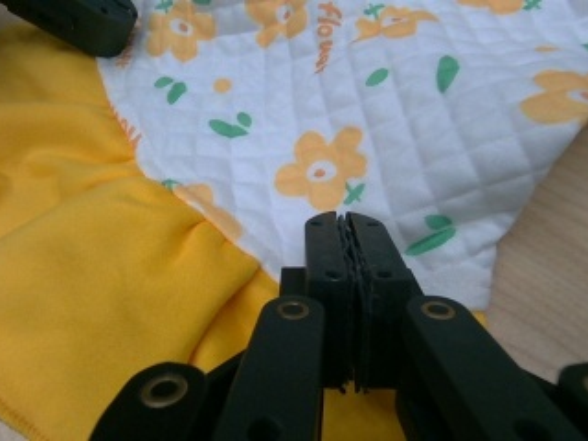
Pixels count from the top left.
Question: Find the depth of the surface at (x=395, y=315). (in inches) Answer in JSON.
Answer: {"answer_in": 2.9}

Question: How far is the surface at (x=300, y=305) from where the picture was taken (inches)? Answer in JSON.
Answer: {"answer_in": 2.8}

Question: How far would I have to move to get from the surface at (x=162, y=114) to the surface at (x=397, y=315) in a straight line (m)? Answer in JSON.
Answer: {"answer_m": 0.115}

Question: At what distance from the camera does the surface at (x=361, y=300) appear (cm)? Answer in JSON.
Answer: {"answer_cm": 7.8}

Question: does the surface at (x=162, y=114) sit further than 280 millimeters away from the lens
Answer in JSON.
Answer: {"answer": false}

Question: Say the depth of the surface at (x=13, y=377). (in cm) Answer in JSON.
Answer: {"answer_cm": 10.6}

